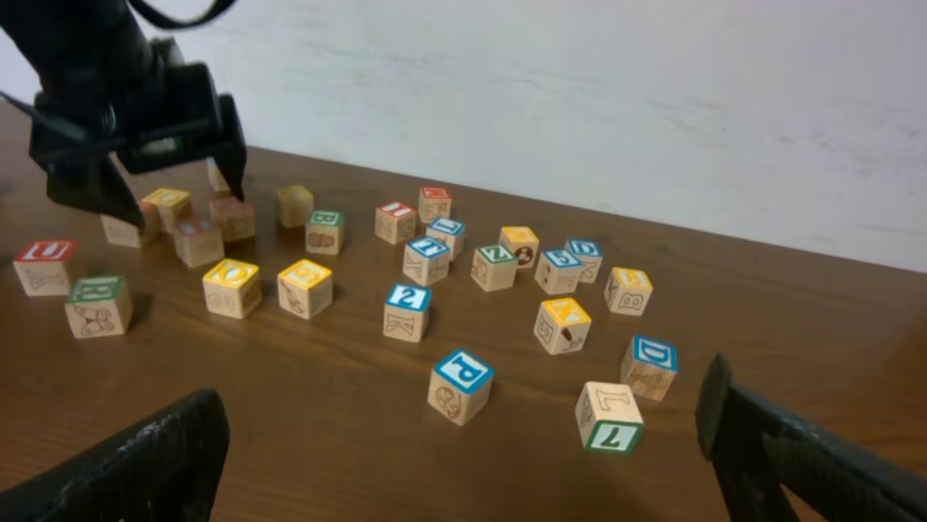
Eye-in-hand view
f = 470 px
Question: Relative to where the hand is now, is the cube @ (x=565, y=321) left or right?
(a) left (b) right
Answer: (b)

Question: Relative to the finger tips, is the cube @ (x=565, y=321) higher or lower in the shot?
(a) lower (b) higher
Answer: (b)

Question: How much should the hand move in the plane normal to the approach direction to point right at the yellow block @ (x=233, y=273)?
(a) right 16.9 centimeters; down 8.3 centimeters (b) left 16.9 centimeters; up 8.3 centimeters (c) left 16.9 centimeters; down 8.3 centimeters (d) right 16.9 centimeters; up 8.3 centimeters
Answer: (c)

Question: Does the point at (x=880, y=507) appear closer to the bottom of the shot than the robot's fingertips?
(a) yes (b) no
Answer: (a)

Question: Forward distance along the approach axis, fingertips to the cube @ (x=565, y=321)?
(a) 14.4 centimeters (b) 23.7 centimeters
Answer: (b)

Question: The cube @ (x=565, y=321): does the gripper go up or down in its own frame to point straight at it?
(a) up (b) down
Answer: (b)

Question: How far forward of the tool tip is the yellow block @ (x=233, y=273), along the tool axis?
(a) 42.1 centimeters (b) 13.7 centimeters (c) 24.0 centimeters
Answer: (c)

